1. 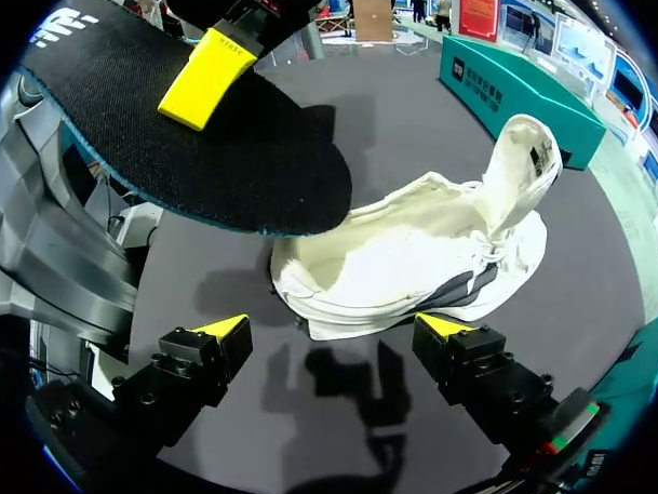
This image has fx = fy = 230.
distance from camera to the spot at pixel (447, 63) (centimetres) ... 37.3
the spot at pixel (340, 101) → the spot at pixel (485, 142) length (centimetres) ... 30.5
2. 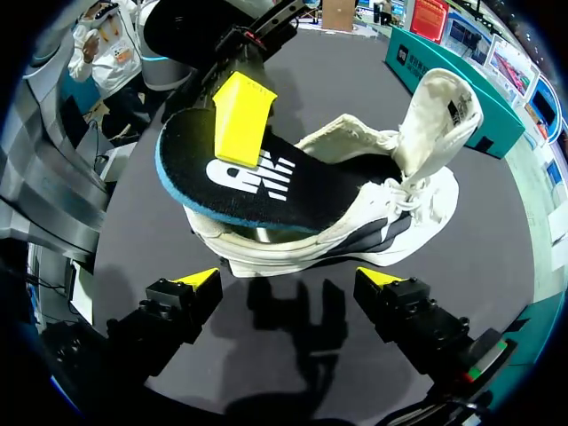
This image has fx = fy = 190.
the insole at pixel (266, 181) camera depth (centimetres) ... 8.8
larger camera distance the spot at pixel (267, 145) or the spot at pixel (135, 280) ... spot at pixel (135, 280)
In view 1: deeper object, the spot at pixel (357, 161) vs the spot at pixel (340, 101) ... spot at pixel (340, 101)
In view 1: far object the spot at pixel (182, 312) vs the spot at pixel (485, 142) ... spot at pixel (485, 142)
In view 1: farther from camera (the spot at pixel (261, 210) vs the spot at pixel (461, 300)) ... spot at pixel (461, 300)
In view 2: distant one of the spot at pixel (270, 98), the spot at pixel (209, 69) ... spot at pixel (209, 69)
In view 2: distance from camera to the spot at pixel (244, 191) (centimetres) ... 7.7
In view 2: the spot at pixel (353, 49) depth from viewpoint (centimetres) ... 45.9
